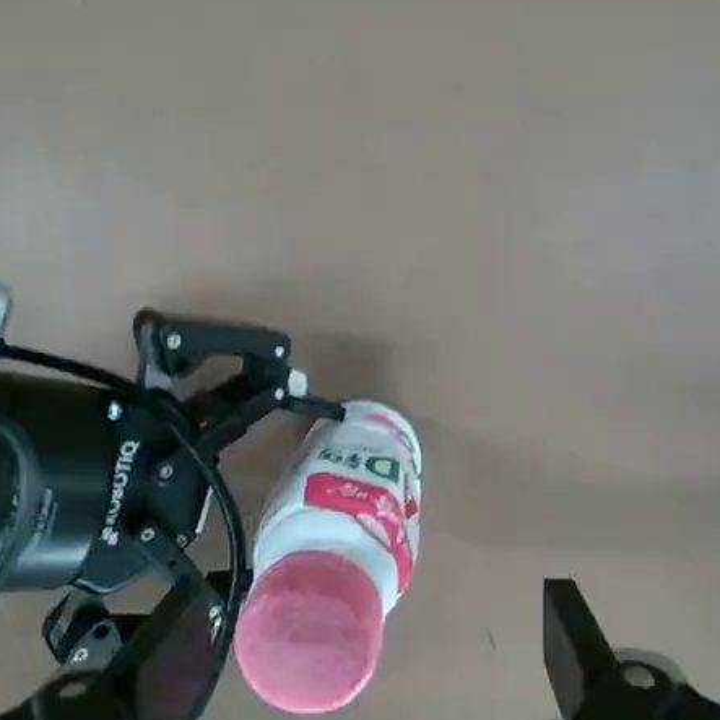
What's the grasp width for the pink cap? 4.1 centimetres
